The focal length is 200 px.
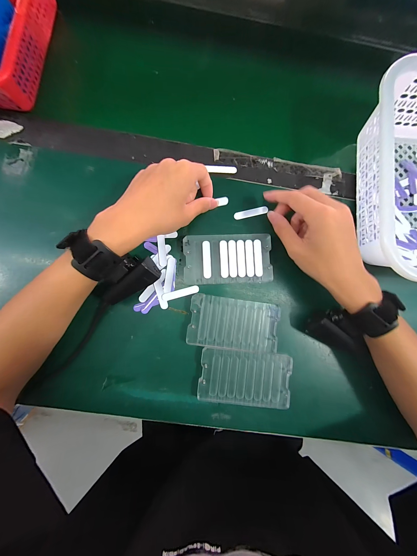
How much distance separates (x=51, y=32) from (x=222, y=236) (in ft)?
1.31

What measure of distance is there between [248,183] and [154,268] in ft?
0.61

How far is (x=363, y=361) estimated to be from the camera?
10.83 inches

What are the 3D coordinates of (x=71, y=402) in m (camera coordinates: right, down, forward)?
(-0.181, 0.165, 0.269)

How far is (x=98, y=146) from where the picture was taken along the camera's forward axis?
29.0 centimetres

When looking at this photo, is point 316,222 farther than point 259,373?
No

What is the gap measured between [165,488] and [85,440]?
0.90 metres

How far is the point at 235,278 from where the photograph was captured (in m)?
0.28

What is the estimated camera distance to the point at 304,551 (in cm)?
18.9

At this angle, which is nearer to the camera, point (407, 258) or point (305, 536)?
point (305, 536)

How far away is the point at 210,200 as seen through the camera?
0.28 m

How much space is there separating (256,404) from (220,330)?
107mm

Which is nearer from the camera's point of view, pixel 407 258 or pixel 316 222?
pixel 316 222

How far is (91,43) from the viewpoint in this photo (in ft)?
1.01

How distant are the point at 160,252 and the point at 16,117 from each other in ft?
0.93

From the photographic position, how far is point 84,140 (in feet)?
0.95

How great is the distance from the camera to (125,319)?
10.88 inches

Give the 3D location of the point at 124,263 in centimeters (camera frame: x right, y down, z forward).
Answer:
(-9.5, -1.6, 22.9)

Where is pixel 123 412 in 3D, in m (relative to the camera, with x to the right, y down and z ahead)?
(-0.114, 0.181, 0.273)

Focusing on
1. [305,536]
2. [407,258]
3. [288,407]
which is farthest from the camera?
[407,258]

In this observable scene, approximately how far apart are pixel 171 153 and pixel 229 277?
0.20 m

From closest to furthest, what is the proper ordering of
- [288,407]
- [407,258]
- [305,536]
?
1. [305,536]
2. [288,407]
3. [407,258]

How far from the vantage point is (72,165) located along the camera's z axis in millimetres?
287
